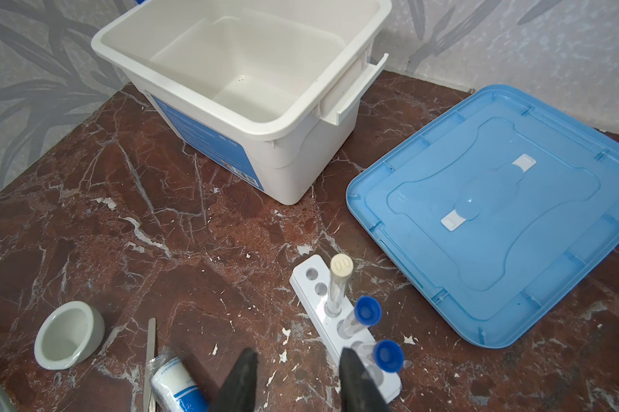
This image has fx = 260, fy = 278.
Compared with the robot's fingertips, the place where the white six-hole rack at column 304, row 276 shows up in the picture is higher.
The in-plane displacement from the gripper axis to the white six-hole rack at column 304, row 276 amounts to 0.014 m right and 0.104 m down.
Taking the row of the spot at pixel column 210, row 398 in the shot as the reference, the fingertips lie above it.
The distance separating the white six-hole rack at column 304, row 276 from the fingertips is 0.198 m.
